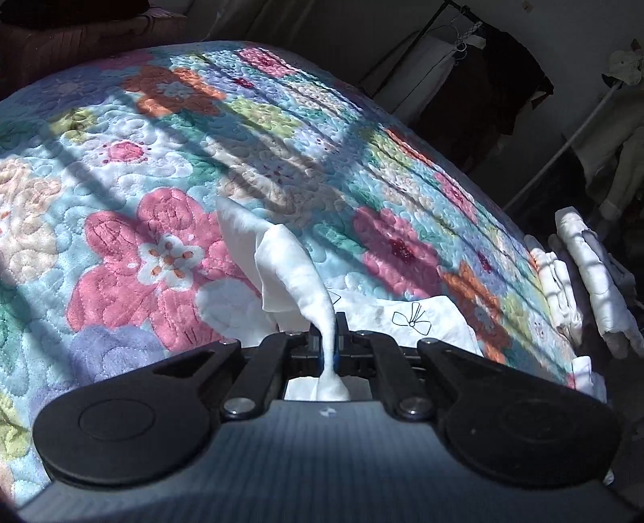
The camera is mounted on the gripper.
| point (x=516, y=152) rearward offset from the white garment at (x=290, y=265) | 93.1 centimeters |
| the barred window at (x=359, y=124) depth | No barred window in this image |
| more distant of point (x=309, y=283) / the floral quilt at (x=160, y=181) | The floral quilt at (x=160, y=181) |
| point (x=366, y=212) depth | 41.1 centimeters |
